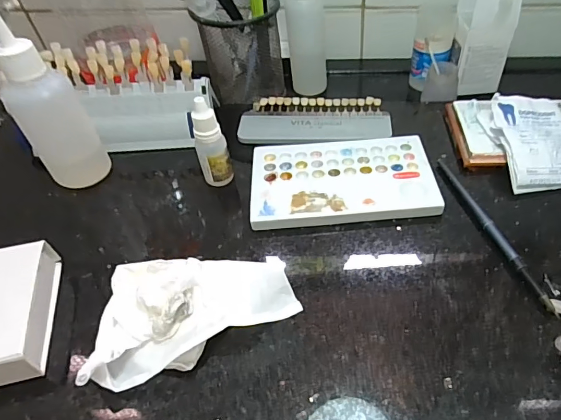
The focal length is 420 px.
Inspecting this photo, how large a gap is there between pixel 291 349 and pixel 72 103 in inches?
10.31

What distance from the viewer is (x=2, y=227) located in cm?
37.1

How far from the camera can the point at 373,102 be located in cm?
43.7

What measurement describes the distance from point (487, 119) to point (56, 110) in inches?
14.39

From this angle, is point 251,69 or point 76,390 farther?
point 251,69

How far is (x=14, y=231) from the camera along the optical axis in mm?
368

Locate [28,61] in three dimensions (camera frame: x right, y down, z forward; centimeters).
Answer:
(-17.1, -10.1, 33.3)

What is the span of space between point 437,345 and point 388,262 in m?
0.072

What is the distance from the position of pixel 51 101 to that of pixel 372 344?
29.8 cm

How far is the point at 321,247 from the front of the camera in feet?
1.046

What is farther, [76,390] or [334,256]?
[334,256]

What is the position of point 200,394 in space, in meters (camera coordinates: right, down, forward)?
(-0.046, 0.110, 0.250)

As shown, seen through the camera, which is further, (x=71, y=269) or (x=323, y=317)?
(x=71, y=269)

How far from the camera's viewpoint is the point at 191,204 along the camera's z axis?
0.371 meters

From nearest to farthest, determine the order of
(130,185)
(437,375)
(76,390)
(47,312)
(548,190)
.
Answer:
(437,375), (76,390), (47,312), (548,190), (130,185)

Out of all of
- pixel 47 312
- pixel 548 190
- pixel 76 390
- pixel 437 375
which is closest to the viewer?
pixel 437 375

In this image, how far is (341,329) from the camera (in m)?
0.269

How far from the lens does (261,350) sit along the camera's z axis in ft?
0.870

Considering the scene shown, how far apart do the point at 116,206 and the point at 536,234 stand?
0.344 m

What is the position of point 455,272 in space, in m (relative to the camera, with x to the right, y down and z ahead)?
(0.128, 0.045, 0.287)

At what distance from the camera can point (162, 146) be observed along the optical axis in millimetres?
416

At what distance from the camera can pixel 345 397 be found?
0.236 metres

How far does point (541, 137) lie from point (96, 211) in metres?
0.387
